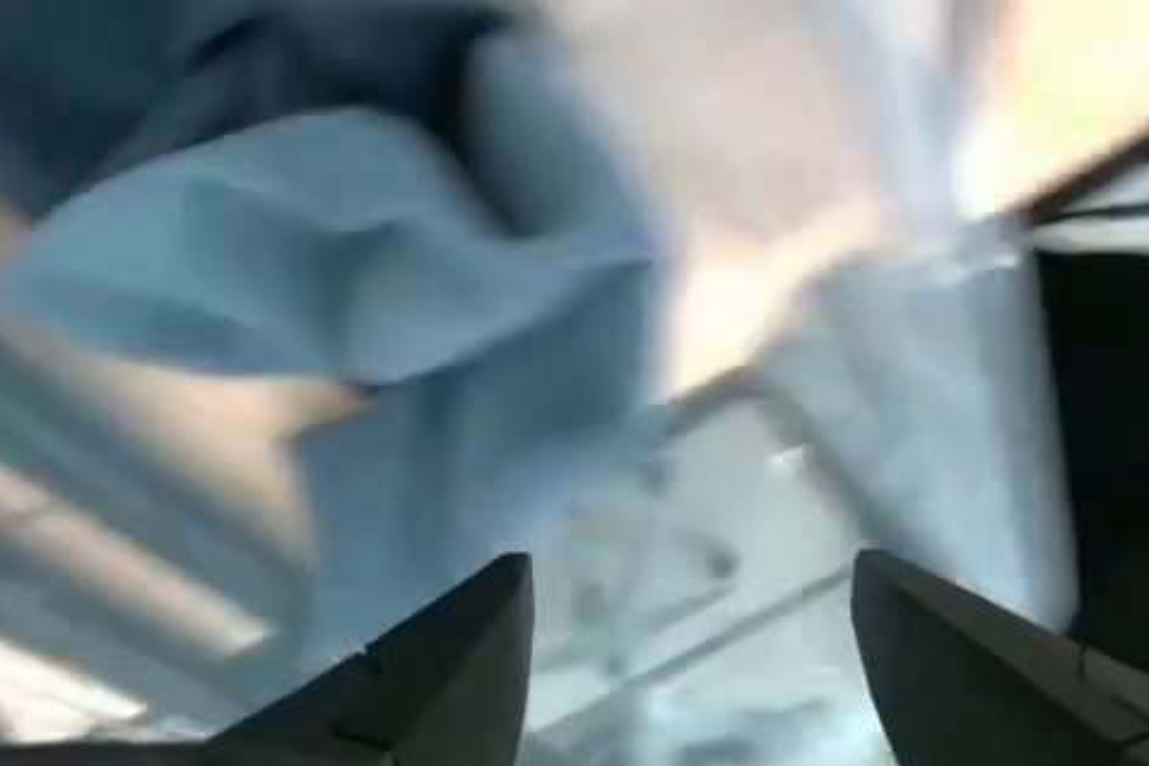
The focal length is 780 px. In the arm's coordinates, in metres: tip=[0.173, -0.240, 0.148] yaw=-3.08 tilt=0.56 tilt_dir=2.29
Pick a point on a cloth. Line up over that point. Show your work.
Cloth: pixel (381, 244)
Spot straight below the gripper: (469, 171)
Offset right in the image ~ -0.026 m
Offset up in the image ~ -0.008 m
Image right, in the arm's axes = (cos(yaw), sin(yaw)) = (cos(-3.08), sin(-3.08)) = (-0.998, -0.062)
Image up, in the arm's axes = (-sin(yaw), cos(yaw)) = (0.062, -0.998)
Move = offset right * image right + offset up * image up = -0.026 * (-0.998, -0.062) + (-0.008) * (0.062, -0.998) = (0.025, 0.010) m
Goal = tip + move = (0.173, -0.240) + (0.025, 0.010) = (0.198, -0.230) m
Distance to move = sqrt(0.025**2 + 0.010**2) = 0.027 m
Lined up before the move (within 0.02 m)? 0.027 >= 0.02, so no
